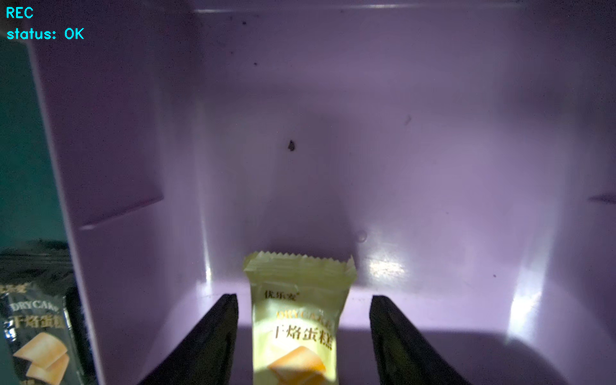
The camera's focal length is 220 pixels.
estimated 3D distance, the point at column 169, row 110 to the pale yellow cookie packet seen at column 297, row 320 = 111 millimetres
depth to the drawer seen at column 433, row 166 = 104 millimetres
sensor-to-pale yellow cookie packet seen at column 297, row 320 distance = 100 millimetres
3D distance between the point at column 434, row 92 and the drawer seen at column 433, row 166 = 31 millimetres
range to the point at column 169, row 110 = 104 millimetres
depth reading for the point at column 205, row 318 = 79 millimetres
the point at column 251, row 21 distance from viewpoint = 97 millimetres
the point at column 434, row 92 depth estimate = 98 millimetres
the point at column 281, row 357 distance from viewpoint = 98 millimetres
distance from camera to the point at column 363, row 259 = 114 millimetres
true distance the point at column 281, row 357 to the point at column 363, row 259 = 58 millimetres
